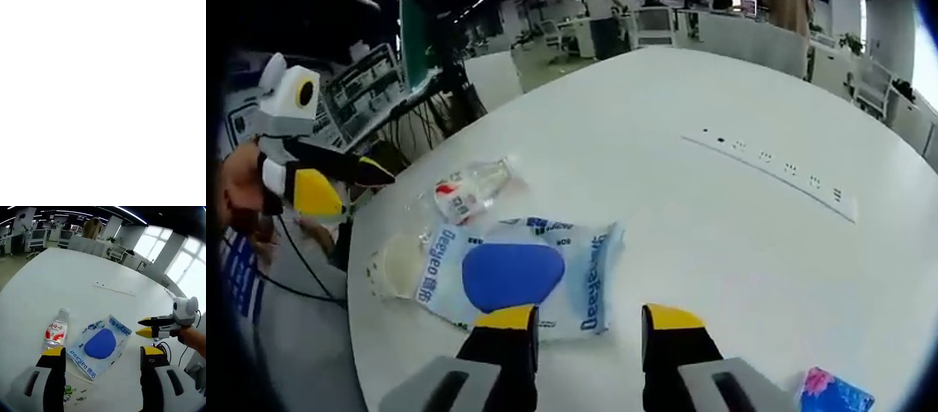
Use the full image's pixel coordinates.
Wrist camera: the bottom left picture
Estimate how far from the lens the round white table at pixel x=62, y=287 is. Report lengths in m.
About 0.354 metres.
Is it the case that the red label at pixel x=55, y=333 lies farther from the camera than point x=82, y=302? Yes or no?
No.
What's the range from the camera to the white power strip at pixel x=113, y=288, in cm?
About 50.8 centimetres from the camera.
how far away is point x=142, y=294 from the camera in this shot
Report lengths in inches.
24.8 inches or so.
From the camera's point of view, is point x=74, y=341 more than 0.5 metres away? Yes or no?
No.
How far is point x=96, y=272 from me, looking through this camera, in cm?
That's 56.6 centimetres.
